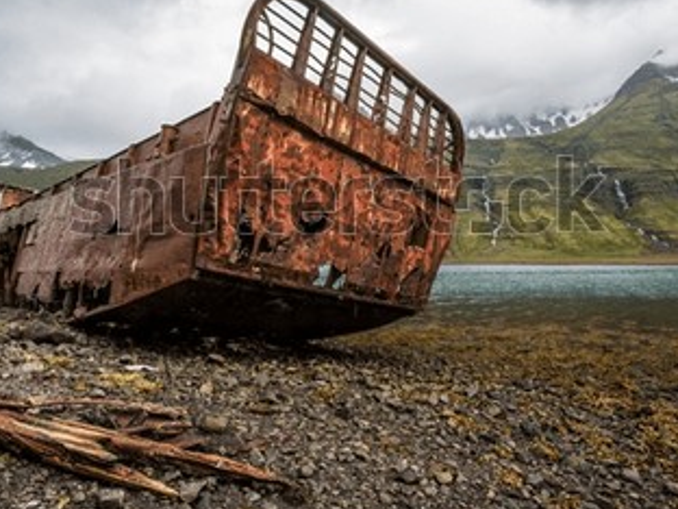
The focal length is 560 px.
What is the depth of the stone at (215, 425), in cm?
463.3
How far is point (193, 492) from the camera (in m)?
3.646
